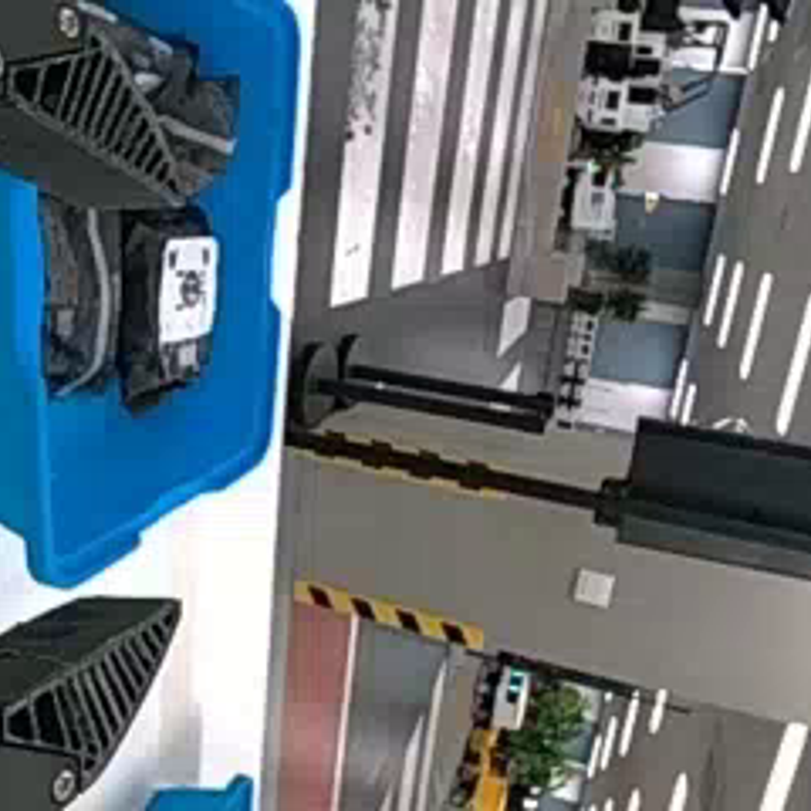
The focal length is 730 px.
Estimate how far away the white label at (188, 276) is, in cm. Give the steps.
True size: about 6.6 cm
Edges: (185, 341), (191, 239)
Size in pixels = sqrt((191 - 185)^2 + (341 - 239)^2) = 102 px
Depth = focal length * true size / size in pixels = 730 * 6.6 / 102 = 47.2 cm
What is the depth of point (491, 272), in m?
6.020
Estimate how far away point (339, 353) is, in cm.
302.5
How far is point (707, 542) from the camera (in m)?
1.822
